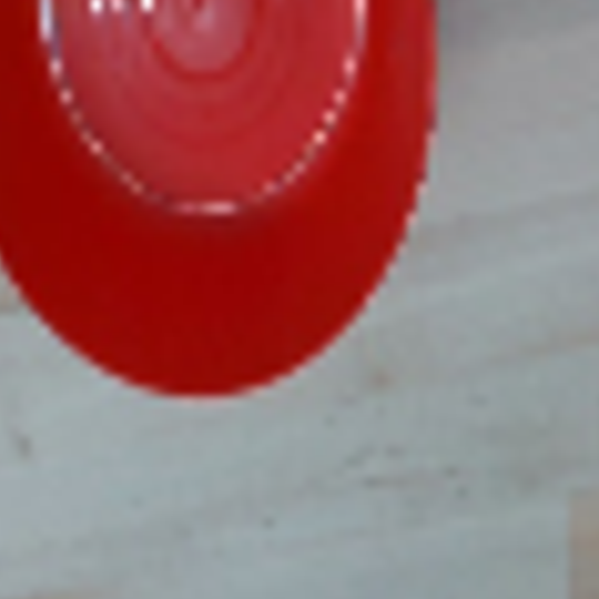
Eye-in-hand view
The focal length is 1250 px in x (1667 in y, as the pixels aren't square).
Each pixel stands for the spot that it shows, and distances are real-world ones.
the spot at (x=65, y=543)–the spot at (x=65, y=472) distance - 0.8in
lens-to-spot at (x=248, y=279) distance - 14.2in
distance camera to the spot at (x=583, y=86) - 14.5in
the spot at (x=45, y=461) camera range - 16.1in
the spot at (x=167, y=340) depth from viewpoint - 13.9in
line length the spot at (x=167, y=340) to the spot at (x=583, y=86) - 5.2in
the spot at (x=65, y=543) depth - 16.5in
